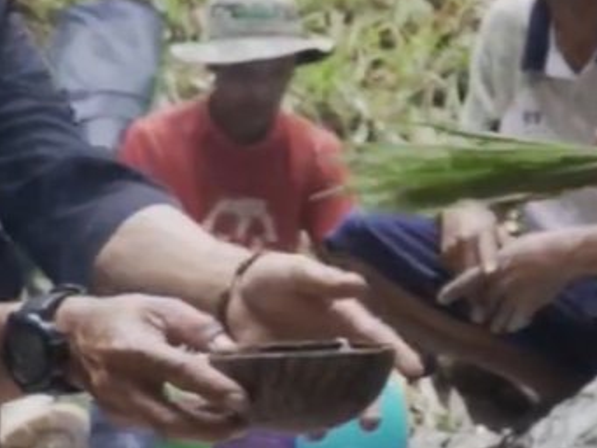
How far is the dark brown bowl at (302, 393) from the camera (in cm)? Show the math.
Opposite edges: (212, 364), (393, 354)
Real size ~ 11.1 cm
Size in the image = sqrt((393 - 212)**2 + (364 - 354)**2) = 181 px
Focal length ~ 2230 px
Depth = focal length * real size / size in the image = 2230 * 11.1 / 181 = 136.8 cm
